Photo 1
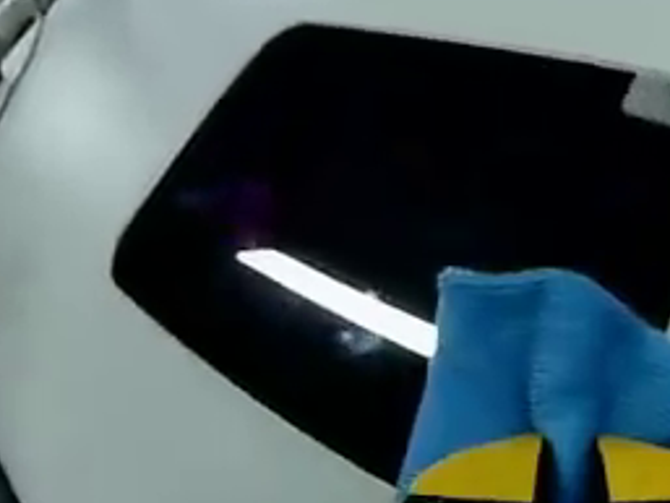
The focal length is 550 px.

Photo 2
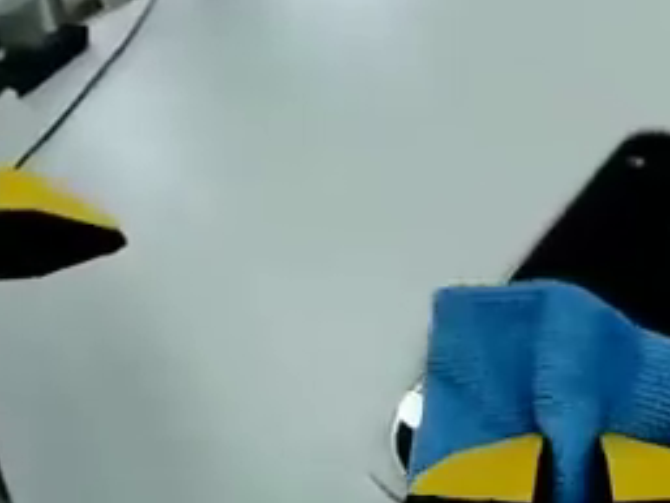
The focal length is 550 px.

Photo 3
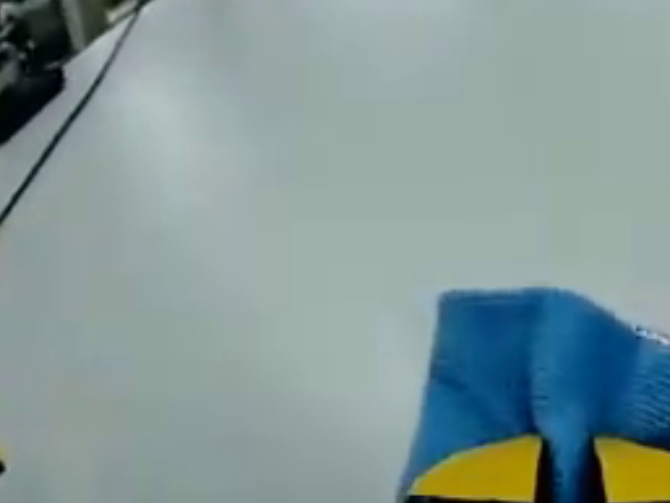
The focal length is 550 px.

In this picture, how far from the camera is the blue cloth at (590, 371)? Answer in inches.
4 inches.
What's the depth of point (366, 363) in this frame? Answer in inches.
It's about 7 inches away.
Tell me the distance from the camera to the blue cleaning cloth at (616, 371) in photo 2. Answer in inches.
4 inches, roughly.
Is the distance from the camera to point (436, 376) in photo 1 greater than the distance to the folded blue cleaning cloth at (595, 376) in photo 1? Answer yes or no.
yes
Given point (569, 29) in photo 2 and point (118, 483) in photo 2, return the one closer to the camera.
Pretty sure it's point (118, 483) in photo 2.
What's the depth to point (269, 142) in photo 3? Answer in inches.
I'd say 11 inches.
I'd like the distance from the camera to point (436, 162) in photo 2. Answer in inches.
It's about 9 inches away.
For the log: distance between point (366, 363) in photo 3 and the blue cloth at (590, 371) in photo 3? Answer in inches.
They're about 3 inches apart.
